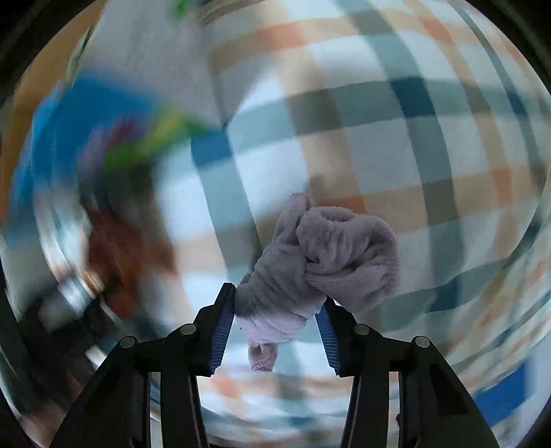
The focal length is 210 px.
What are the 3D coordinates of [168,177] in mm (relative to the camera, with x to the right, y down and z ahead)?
(-80, -43, 145)

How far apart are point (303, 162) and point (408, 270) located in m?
0.105

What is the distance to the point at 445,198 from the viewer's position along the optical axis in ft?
0.371

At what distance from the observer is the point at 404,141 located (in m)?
0.111

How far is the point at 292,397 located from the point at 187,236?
0.191 meters

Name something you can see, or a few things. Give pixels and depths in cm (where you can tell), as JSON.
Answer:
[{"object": "lilac fluffy towel", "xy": [324, 258], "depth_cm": 9.2}, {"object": "checked cloth", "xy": [379, 145], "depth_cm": 11.6}, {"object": "blurred blue box", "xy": [69, 138]}]

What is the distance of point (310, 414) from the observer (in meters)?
0.177

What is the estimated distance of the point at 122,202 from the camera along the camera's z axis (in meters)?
0.158

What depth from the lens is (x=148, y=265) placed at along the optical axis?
0.169 meters

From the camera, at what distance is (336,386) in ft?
0.525

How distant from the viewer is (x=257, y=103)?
122 millimetres

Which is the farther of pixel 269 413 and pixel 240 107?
pixel 269 413

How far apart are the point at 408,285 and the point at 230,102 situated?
0.598 feet

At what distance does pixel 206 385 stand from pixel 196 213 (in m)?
0.195

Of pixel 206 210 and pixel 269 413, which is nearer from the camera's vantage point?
pixel 206 210

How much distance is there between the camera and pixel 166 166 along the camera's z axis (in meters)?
0.143

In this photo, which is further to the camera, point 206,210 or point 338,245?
point 206,210

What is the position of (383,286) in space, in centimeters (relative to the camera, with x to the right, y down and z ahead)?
(5.0, 2.4, 8.6)
